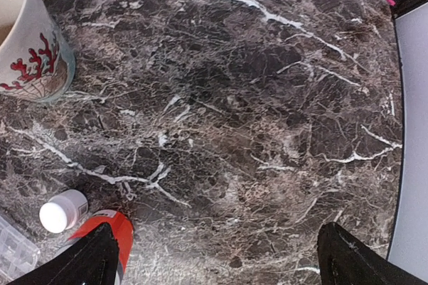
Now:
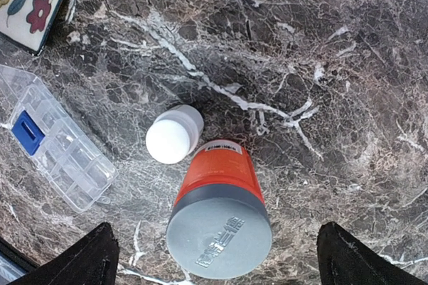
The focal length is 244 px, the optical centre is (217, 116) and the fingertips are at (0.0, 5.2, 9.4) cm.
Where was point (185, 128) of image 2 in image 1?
[62, 207]
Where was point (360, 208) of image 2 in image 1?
[249, 236]
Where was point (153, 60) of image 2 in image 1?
[42, 160]
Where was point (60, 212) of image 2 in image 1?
out of view
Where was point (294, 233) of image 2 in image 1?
[195, 272]
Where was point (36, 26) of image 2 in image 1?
out of view
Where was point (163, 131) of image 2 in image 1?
[47, 211]
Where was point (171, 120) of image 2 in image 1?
[53, 203]
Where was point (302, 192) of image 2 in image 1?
[184, 237]
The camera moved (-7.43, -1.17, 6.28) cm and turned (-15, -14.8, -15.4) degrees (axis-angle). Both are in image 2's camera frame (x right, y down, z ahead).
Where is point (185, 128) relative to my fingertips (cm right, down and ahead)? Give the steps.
Same point in image 1: (62, 207)
Lens distortion: too large to triangulate
Depth by eye ≈ 14.6 cm
Right of the camera = (x − centre x) × depth ÷ focal length = (185 − 217) × 14.6 ÷ 244 = -1.9 cm
Down from the camera = (y − centre y) × depth ÷ focal length = (128 − 116) × 14.6 ÷ 244 = 0.7 cm
From the fingertips = (right, down, depth) − fingertips = (-1.9, 0.7, 14.6) − (0.0, 5.2, 9.4) = (-1.9, -4.5, 5.2) cm
Between the fingers? no
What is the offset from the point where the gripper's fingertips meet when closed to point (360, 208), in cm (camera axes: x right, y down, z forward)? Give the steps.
Same point in image 1: (249, 236)
Lens distortion: too large to triangulate
Depth by eye ≈ 21.4 cm
Right of the camera ≈ 15.1 cm
Down from the camera ≈ 9.7 cm
From the fingertips = (right, down, depth) − fingertips = (15.1, 9.7, 21.4) − (0.0, 5.2, 9.4) = (15.1, 4.5, 12.0) cm
Between the fingers? no
